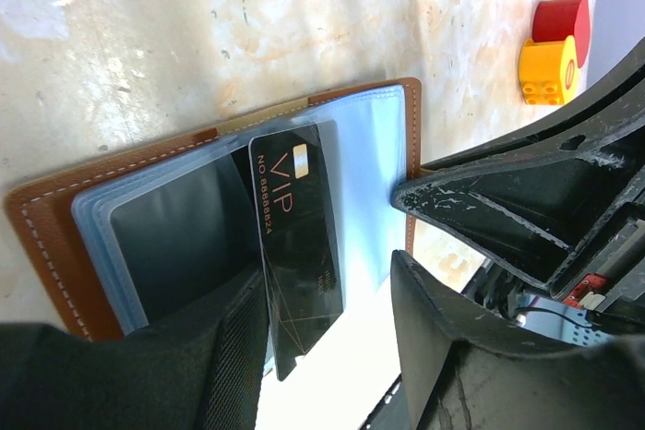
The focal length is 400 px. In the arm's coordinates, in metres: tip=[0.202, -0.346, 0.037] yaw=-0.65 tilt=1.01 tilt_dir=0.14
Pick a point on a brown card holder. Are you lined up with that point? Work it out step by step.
Brown card holder: pixel (37, 204)
Spot straight below the gripper: (319, 255)
Gap right in the picture ≈ -0.084 m
Gap up in the picture ≈ 0.031 m
Picture right, in the arm's axes = (cos(yaw), sin(yaw)) = (cos(-0.65), sin(-0.65)) = (0.796, -0.605)
Picture up, in the arm's axes = (-sin(yaw), cos(yaw)) = (0.605, 0.796)
Move = gap right * picture right + gap up * picture up = -0.084 * (0.796, -0.605) + 0.031 * (0.605, 0.796) = (-0.048, 0.075) m
New position = tip + move = (0.202, -0.346) + (-0.048, 0.075) = (0.154, -0.271) m
Length of the move = sqrt((-0.048)^2 + 0.075^2) = 0.089 m
Lined up (within 0.02 m)? 0.089 >= 0.02, so no
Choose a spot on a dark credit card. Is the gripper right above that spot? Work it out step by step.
Dark credit card: pixel (287, 157)
Spot straight below the gripper: (319, 255)
Gap right in the picture ≈ -0.017 m
Gap up in the picture ≈ 0.039 m
Picture right, in the arm's axes = (cos(yaw), sin(yaw)) = (cos(-0.65), sin(-0.65)) = (0.796, -0.605)
Picture up, in the arm's axes = (-sin(yaw), cos(yaw)) = (0.605, 0.796)
Move = gap right * picture right + gap up * picture up = -0.017 * (0.796, -0.605) + 0.039 * (0.605, 0.796) = (0.010, 0.041) m
New position = tip + move = (0.202, -0.346) + (0.010, 0.041) = (0.212, -0.305) m
Length of the move = sqrt(0.010^2 + 0.041^2) = 0.042 m
Lined up (within 0.02 m)? 0.042 >= 0.02, so no
